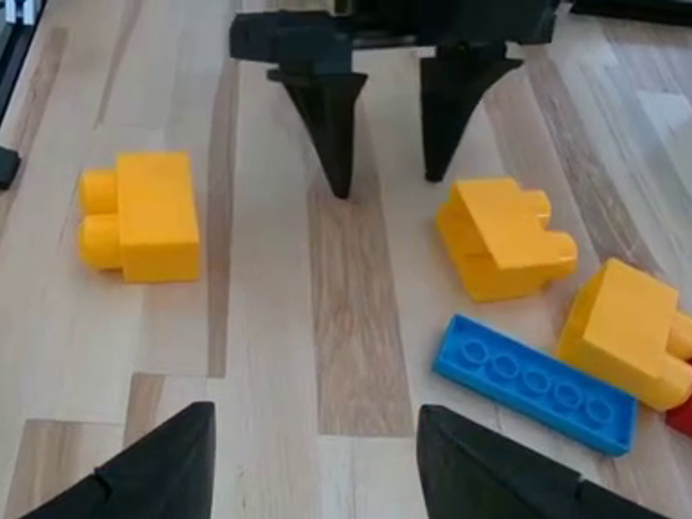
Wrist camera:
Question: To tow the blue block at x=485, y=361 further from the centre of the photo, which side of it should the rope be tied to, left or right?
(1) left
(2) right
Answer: 2

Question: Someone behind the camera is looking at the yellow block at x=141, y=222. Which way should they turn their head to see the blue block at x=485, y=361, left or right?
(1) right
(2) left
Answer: 1

